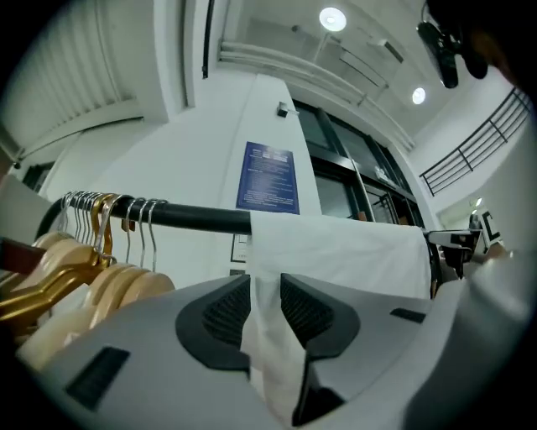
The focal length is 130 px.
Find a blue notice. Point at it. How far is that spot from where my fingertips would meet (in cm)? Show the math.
Where the fingertips would meet: pixel (275, 271), depth ≈ 11.0 cm
Blue notice: pixel (267, 187), depth ≈ 60.8 cm
Ahead = object depth − fingertip depth = 60.8 − 11.0 = 49.8 cm
Right of the fingertips ≈ -0.7 cm
Down from the fingertips ≈ -17.4 cm
Total distance = √(ahead² + right² + down²) = √(49.8² + (-0.7)² + (-17.4)²) = 52.8 cm
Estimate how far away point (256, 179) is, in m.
0.61
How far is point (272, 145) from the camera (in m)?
0.75
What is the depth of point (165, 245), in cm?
40.1
